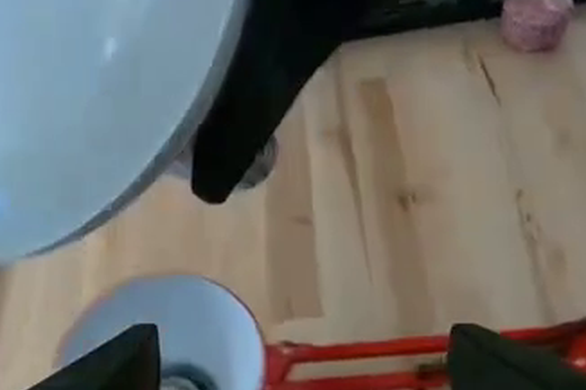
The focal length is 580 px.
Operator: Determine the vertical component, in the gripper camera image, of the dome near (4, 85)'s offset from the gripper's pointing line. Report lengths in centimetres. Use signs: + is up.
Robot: 4.8
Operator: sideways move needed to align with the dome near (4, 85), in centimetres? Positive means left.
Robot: 5.5
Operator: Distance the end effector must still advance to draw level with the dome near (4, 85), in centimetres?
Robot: 0.9
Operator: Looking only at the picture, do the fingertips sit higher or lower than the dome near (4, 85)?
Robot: lower
